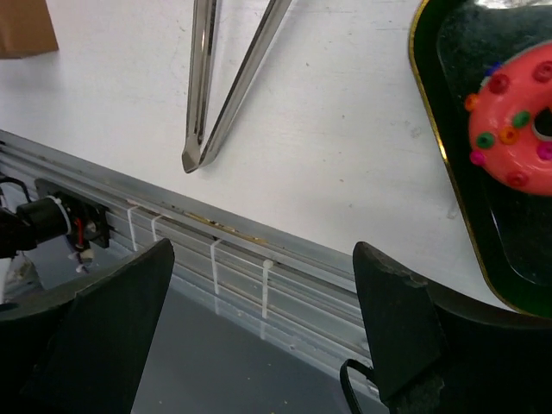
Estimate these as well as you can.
- The aluminium rail @ 259,250 and the donut @ 516,128: which one is nearer to the camera? Tell me briefly.
- The donut, by the look of it.
- Hey, which is nearer the camera, pixel 530,13 or pixel 171,53? Tell me briefly.
- Pixel 530,13 is closer to the camera.
- Can you see whether pixel 87,15 or pixel 398,314 is farther from the camera? Tell me briefly.
- It's pixel 87,15.
- Which has the lower depth value, pixel 143,178 or pixel 405,385? Tell me briefly.
- Pixel 405,385 is nearer the lens.
- depth of pixel 119,71
Tell me briefly.
- That's 34.5cm.
- If you stretched a string from pixel 405,385 straight to the donut @ 516,128, how long would it be? Tell me briefly.
- Approximately 12.2cm.
